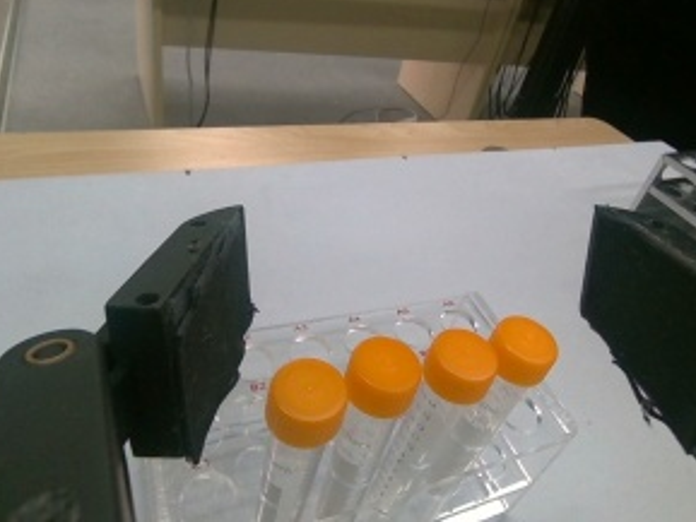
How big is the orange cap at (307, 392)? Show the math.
Real size ≈ 2.2 cm
Edges: (297, 447), (314, 359)
Size in pixels = √((314 - 297)² + (447 - 359)²) = 90 px
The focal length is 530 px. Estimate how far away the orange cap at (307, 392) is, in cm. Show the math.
Depth = focal length × real size / size in pixels = 530 × 2.2 / 90 = 13.0 cm
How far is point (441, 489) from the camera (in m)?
0.204
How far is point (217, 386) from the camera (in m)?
0.084
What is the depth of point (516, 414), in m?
0.208
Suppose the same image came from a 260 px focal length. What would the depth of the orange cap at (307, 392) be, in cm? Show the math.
Depth = focal length × real size / size in pixels = 260 × 2.2 / 90 = 6.4 cm
